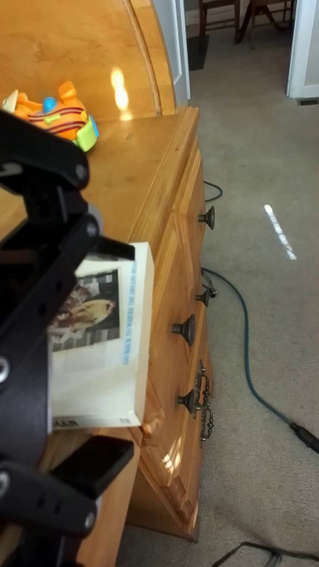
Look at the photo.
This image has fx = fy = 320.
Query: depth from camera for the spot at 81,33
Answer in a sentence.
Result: From the lens, the spot at 81,33 is about 14.6 in away.
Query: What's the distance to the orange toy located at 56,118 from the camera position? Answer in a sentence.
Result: The depth of the orange toy located at 56,118 is 12.9 in.
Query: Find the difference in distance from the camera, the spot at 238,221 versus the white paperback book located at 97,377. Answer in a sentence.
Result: Behind the white paperback book located at 97,377, at a greater camera distance, sits the spot at 238,221, by 55.2 in.
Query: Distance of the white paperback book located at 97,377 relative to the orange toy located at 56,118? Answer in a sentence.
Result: The orange toy located at 56,118 and the white paperback book located at 97,377 are 11.4 in apart.
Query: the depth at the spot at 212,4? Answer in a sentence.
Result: The distance from the camera to the spot at 212,4 comes out to 165.1 in.
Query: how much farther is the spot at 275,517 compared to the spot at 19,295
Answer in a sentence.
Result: Along the optical axis, the spot at 275,517 is offset behind the spot at 19,295 by 25.3 in.
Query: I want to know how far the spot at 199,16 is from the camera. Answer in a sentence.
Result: The spot at 199,16 appears at a camera distance of 171.6 in.
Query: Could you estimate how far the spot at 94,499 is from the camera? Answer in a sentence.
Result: The spot at 94,499 sits 4.8 in from the camera.
